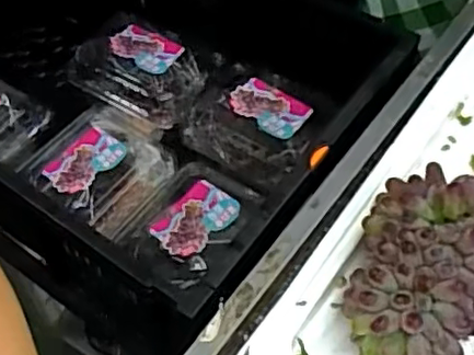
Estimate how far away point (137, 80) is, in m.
0.870
